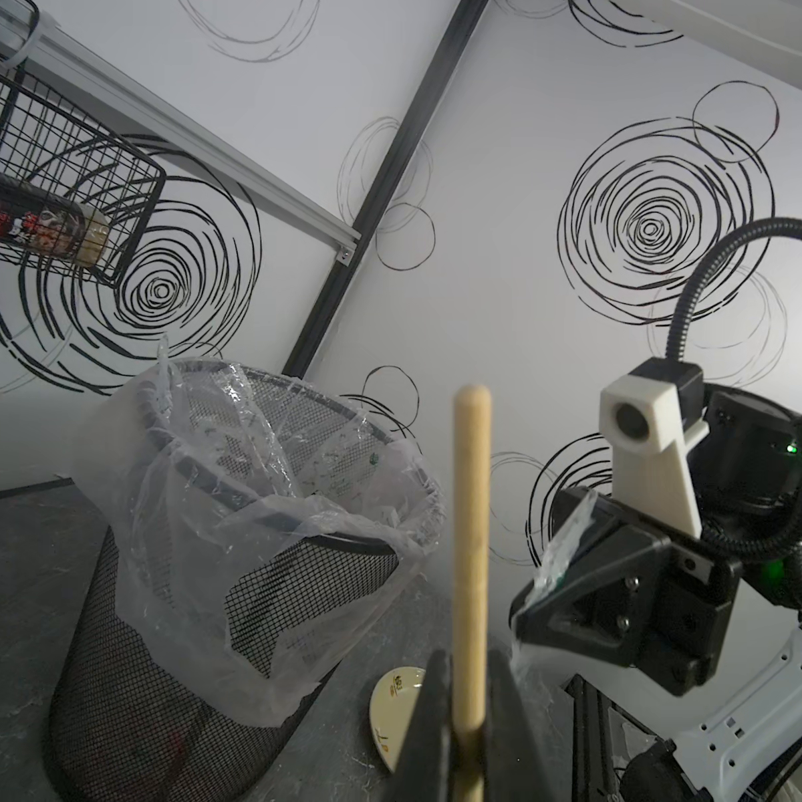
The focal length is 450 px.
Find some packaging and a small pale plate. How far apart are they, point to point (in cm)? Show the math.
Packaging: at (176, 463), depth ≈ 24.1 cm
Small pale plate: at (395, 694), depth ≈ 52.9 cm
Offset across the image ≈ 29.9 cm
Depth offset = 52.9 - 24.1 = 28.8 cm
Distance = √(offset across the image² + depth offset²) = √(29.9² + 28.8²) = 41.5 cm
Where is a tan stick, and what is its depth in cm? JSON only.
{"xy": [470, 499], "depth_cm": 6.2}
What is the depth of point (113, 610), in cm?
28.9
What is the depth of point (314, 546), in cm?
25.9
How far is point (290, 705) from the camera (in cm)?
28.9
